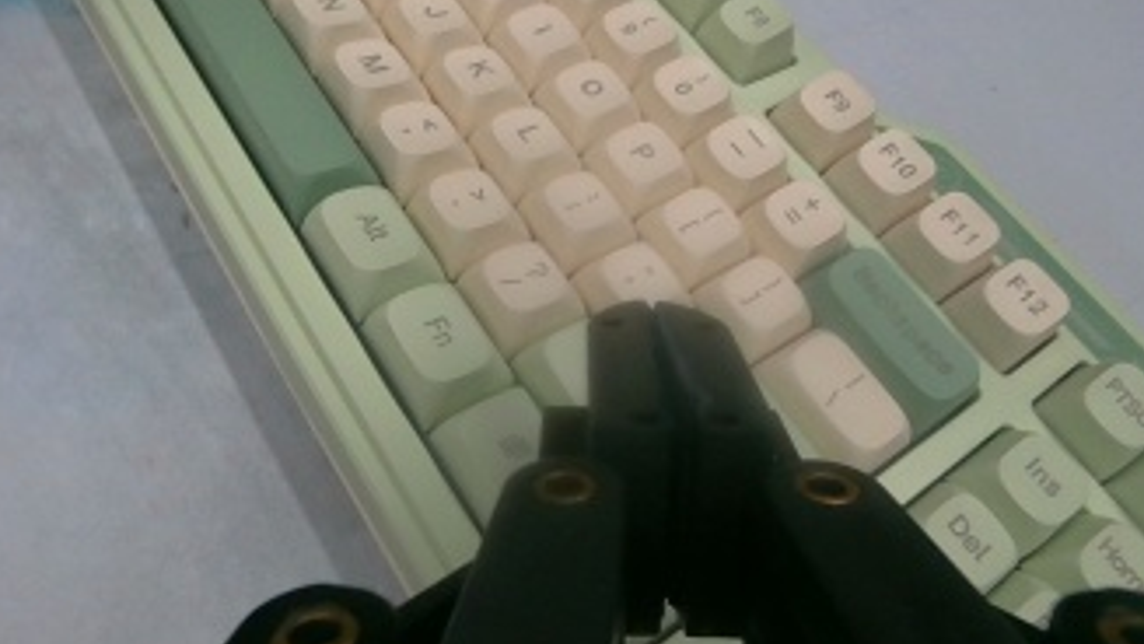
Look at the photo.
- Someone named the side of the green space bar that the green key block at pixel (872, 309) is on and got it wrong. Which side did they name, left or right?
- Left
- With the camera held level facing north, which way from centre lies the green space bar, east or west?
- West
